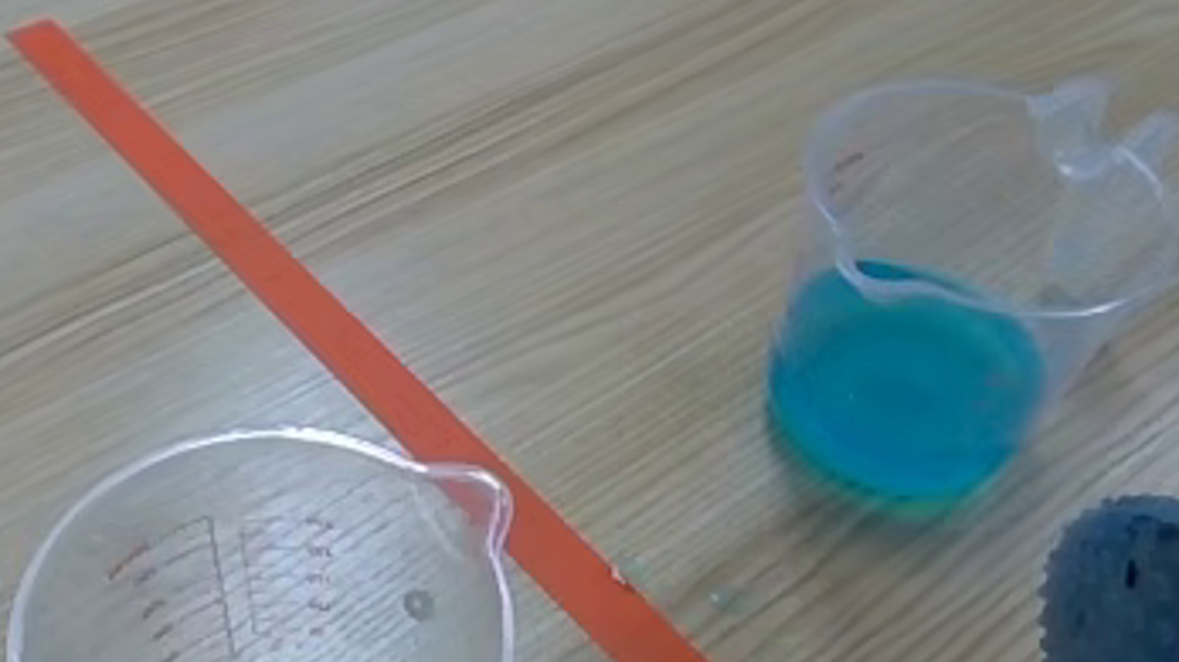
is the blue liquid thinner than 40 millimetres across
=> Nope
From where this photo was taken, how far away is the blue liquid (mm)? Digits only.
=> 353
